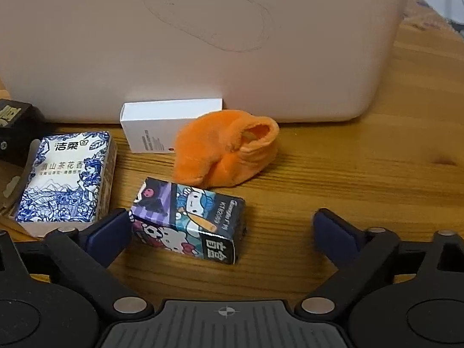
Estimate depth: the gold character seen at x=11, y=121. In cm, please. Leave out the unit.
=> 16.2
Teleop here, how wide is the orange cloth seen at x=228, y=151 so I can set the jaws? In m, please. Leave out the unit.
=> 0.051
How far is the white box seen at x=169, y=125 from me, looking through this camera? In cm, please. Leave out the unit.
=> 17.0
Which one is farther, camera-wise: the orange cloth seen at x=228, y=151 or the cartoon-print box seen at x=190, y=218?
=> orange cloth
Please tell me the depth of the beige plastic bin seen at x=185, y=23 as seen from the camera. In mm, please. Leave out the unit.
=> 142
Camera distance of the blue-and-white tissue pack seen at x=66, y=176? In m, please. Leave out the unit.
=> 0.148
